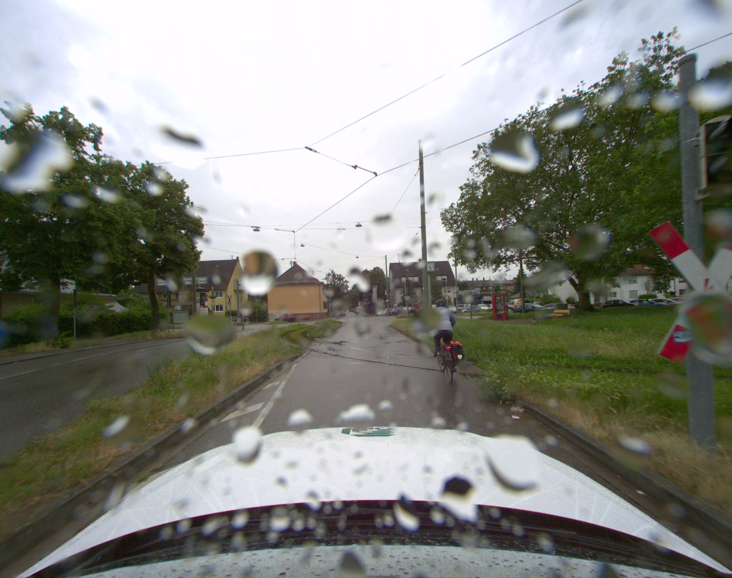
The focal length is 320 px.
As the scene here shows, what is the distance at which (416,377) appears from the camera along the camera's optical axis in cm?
640

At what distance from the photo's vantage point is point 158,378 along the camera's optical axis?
6.25 metres

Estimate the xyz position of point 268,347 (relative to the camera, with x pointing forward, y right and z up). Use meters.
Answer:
(9.54, -2.95, -1.76)

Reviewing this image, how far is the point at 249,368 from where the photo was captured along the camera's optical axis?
7.21m

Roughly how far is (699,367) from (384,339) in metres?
11.2

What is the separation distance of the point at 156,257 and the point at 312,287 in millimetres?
38824

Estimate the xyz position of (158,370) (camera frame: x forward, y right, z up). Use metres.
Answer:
(6.31, -4.17, -1.63)

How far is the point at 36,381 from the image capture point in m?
2.09

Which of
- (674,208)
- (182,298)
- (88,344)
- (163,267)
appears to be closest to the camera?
(88,344)

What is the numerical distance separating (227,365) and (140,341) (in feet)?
54.4

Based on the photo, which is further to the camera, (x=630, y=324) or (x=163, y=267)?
(x=163, y=267)

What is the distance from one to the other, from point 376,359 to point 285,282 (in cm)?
5351

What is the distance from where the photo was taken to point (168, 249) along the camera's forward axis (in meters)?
22.3

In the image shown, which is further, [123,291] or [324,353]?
[123,291]

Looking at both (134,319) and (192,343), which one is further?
(134,319)

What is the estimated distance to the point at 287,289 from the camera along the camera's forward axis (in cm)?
6015

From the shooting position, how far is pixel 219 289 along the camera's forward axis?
62.7 meters

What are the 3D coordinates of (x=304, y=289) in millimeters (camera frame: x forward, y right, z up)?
(60402, -11750, -234)

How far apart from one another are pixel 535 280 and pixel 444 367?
6518cm

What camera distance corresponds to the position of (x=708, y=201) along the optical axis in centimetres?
1256

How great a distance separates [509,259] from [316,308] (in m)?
38.1

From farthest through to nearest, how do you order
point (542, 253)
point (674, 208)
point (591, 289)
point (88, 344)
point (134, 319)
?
point (542, 253) → point (134, 319) → point (674, 208) → point (591, 289) → point (88, 344)

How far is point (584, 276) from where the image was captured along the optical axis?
10.5 ft
